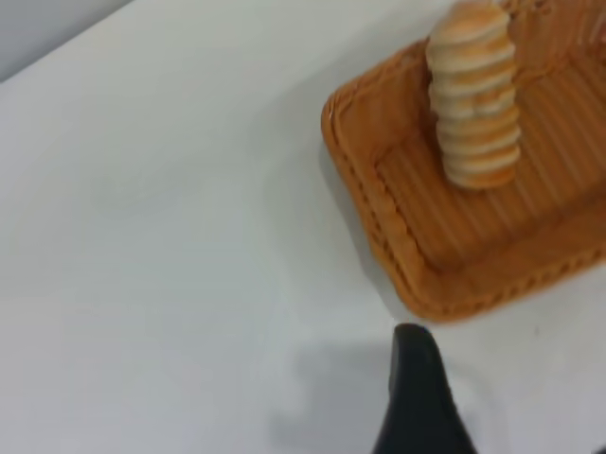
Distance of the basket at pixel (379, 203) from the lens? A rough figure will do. 0.43 metres
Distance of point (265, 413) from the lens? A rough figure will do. 0.44 metres
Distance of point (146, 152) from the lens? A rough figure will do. 0.51 metres
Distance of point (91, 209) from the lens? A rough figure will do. 0.50 metres
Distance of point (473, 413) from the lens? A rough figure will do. 0.43 metres
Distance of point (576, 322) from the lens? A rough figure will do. 0.44 metres
